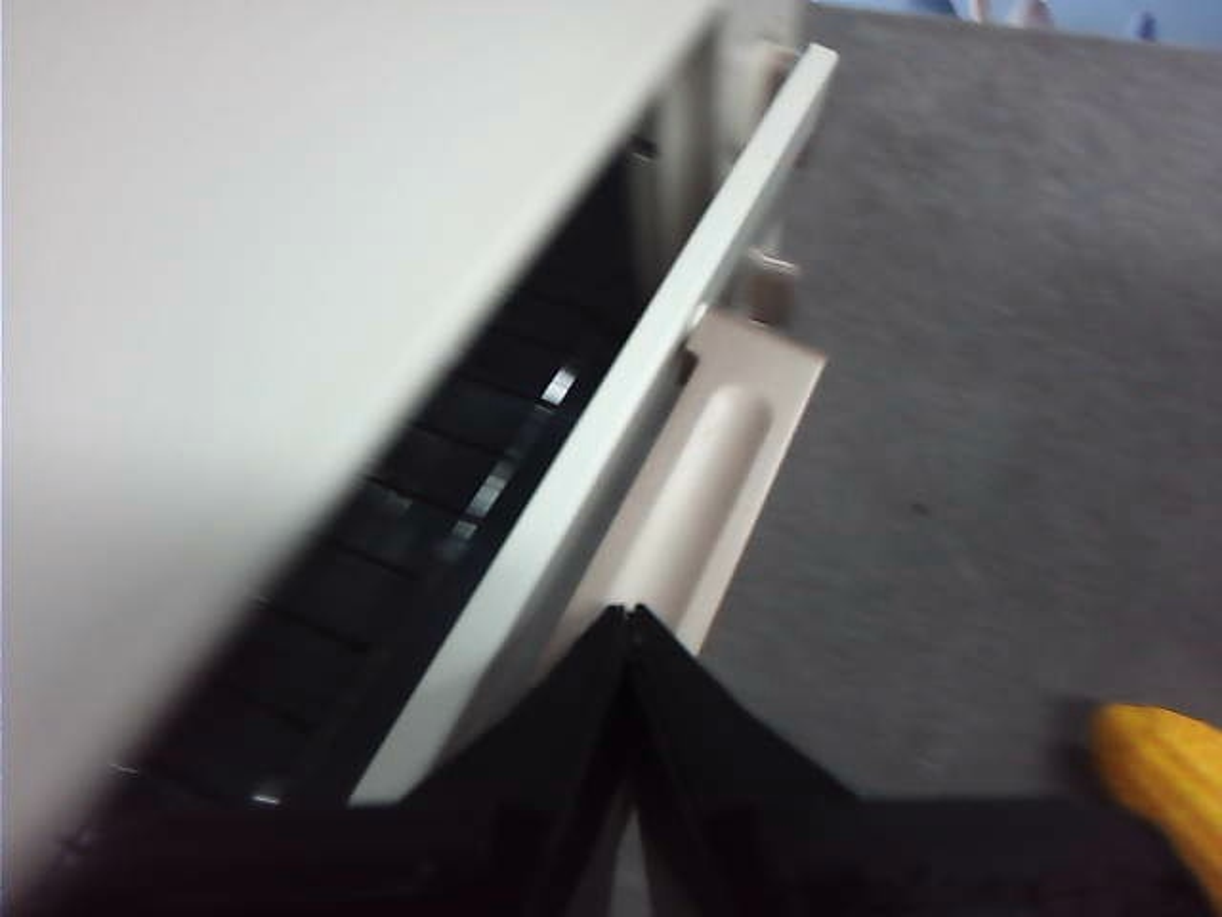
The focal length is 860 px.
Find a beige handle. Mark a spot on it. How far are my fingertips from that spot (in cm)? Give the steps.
Where the fingertips would meet: pixel (632, 668), depth ≈ 12.3 cm
Beige handle: pixel (669, 554), depth ≈ 15.5 cm
Ahead = object depth - fingertip depth = 15.5 - 12.3 = 3.2 cm
Right of the fingertips ≈ 0.7 cm
Down from the fingertips ≈ -1.3 cm
Straight-line distance = √(ahead² + right² + down²) = √(3.2² + 0.7² + (-1.3)²) = 3.5 cm
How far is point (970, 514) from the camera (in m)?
0.34
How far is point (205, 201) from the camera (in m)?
0.16
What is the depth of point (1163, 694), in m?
0.30
